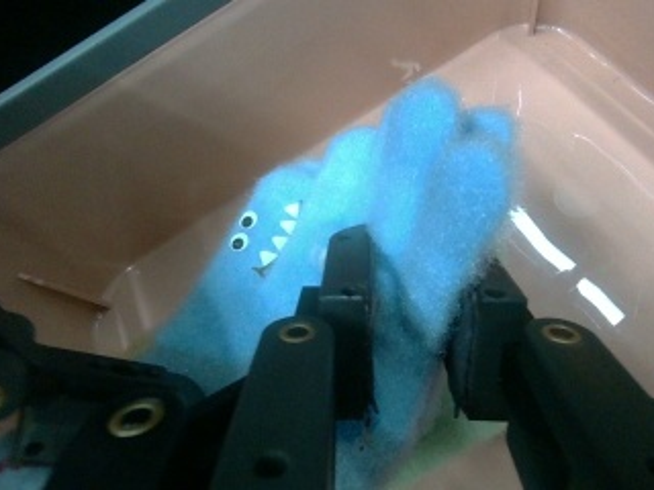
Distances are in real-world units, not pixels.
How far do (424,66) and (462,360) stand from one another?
15.2 cm

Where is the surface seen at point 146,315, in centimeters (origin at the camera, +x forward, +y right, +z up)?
(19.5, -7.7, -3.0)

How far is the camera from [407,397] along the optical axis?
0.08 metres

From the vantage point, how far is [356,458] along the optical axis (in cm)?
8.2

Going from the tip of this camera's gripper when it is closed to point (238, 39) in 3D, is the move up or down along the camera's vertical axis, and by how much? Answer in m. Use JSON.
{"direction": "up", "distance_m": 0.076}

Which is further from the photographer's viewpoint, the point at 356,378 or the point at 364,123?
the point at 364,123

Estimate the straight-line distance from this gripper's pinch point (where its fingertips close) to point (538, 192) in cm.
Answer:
8.7

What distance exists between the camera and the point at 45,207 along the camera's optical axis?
0.536ft

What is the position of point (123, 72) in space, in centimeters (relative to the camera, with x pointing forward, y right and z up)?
(14.1, -6.2, 5.3)

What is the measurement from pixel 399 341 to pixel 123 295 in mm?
157

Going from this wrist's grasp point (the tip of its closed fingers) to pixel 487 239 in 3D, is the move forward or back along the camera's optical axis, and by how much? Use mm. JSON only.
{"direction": "back", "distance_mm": 37}

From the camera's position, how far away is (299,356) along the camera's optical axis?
6.5cm

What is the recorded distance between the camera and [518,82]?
7.18 inches

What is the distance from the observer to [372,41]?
17.1 cm

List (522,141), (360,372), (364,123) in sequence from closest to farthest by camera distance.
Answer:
(360,372) → (522,141) → (364,123)

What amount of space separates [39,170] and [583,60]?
0.21 meters

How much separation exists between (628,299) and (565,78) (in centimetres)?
9.4

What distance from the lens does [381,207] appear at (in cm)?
8.8

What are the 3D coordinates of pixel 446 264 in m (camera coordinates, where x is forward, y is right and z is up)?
(0.076, 0.021, -0.003)

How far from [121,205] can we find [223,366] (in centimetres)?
9.8

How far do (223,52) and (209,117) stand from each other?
0.03 m

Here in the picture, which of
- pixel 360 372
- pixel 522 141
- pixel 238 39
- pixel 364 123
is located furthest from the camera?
pixel 364 123

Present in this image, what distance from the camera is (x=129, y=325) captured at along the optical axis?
7.68 inches

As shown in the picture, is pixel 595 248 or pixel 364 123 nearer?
pixel 595 248

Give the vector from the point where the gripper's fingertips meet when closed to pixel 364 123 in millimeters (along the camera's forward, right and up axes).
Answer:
(86, 0, 63)

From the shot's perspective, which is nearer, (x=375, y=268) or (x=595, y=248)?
(x=375, y=268)

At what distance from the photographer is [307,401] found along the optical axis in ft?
0.18
